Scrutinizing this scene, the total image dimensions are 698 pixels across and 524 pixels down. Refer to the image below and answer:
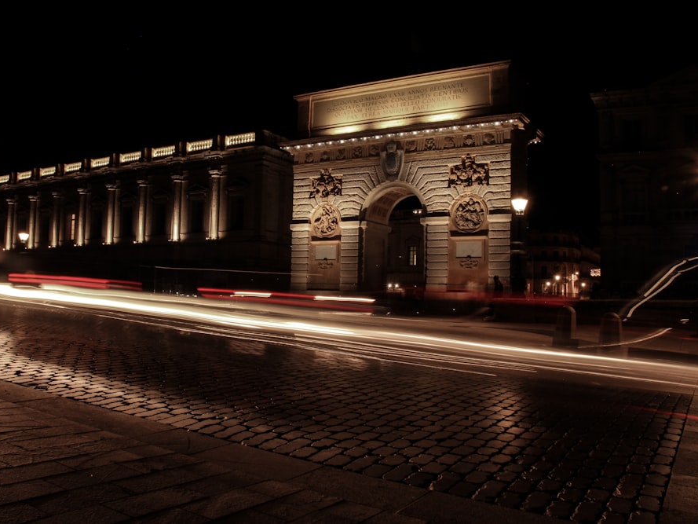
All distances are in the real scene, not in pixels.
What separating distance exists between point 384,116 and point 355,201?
4.70 meters

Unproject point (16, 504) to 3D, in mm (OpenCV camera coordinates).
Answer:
(-1959, 1431, 3495)

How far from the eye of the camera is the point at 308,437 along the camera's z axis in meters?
5.72

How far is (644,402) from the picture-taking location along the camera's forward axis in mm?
7956

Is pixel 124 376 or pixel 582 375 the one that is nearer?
pixel 124 376

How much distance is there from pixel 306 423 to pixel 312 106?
29270mm

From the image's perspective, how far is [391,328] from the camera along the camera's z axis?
1660 cm

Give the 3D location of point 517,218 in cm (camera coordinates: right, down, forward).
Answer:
(790, -202, 2783)

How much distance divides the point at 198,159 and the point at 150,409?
127 feet

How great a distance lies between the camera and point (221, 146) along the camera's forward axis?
4227 centimetres

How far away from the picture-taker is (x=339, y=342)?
45.1ft

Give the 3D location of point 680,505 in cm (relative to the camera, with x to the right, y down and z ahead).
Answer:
(231, 170, 415)

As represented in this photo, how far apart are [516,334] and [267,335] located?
7.75m

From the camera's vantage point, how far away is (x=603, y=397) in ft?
26.7

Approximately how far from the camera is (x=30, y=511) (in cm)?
341

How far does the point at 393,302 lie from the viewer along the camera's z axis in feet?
91.8

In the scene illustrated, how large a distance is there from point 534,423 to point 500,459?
1.50 metres

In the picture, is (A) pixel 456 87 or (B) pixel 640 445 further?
(A) pixel 456 87

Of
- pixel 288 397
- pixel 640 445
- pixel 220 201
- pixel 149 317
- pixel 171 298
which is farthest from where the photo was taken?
pixel 220 201

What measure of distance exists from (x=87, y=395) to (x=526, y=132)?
26680 mm

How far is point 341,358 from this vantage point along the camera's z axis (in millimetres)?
11429

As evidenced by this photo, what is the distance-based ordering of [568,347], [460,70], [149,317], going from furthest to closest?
[460,70] > [149,317] > [568,347]

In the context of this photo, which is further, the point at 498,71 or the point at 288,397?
the point at 498,71
